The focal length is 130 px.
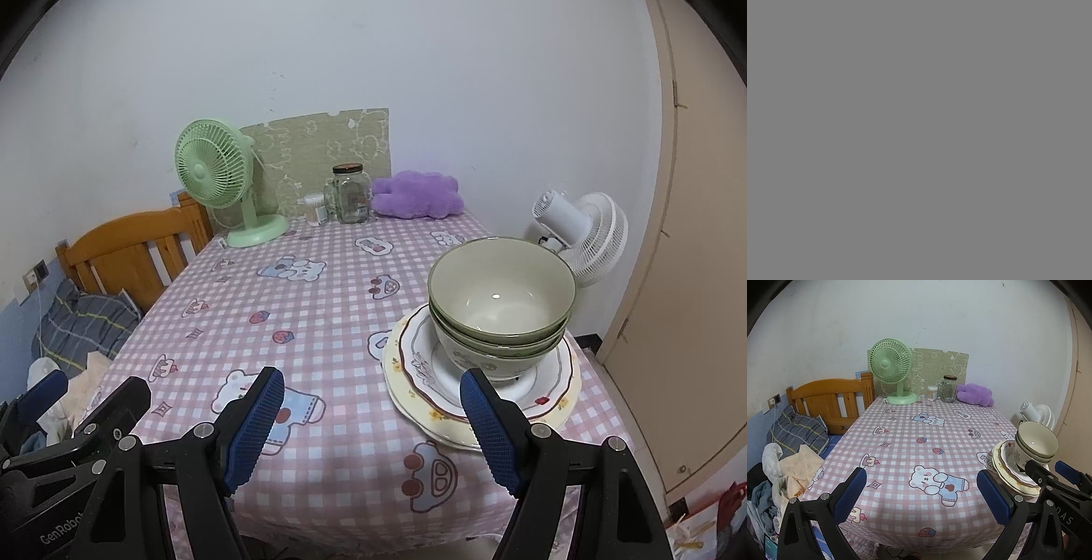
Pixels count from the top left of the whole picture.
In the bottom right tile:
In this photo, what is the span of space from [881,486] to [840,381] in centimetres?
77.5

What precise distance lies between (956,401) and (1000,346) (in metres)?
0.475

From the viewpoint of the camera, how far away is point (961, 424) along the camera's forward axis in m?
0.503

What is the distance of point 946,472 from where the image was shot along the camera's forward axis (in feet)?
1.011

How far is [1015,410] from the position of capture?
2.645 ft

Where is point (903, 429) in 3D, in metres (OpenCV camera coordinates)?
(-0.059, -0.002, 0.458)

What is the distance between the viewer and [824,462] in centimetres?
29.5

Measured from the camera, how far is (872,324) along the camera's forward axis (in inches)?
21.77

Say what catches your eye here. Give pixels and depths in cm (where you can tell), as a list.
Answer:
- purple plush toy (976, 394): 67.3 cm
- glass jar (948, 388)
- green fan (890, 366): 50.5 cm
- tabletop (920, 443): 39.5 cm

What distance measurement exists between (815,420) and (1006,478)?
1.171 metres

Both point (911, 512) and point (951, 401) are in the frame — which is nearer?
point (911, 512)

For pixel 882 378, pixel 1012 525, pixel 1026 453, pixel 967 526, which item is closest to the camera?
pixel 1012 525

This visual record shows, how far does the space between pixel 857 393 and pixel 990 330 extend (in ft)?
3.056

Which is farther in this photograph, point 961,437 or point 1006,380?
point 1006,380

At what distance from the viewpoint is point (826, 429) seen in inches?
33.77

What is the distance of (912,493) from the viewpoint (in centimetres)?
25.6

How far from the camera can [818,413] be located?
0.847 m

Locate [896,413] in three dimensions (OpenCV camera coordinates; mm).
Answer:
(-104, -73, 560)
